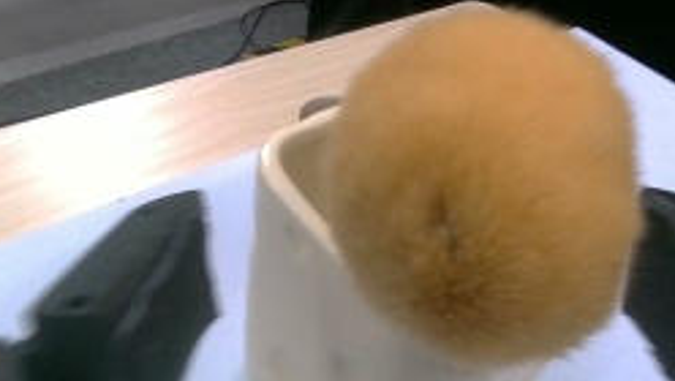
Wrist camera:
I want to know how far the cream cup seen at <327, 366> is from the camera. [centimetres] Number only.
15.0
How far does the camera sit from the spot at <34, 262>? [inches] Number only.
9.7
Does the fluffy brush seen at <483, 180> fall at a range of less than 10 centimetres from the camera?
Yep.
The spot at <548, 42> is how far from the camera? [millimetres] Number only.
73
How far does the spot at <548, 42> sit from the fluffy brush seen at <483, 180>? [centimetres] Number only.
2.1
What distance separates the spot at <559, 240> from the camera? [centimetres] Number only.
6.7
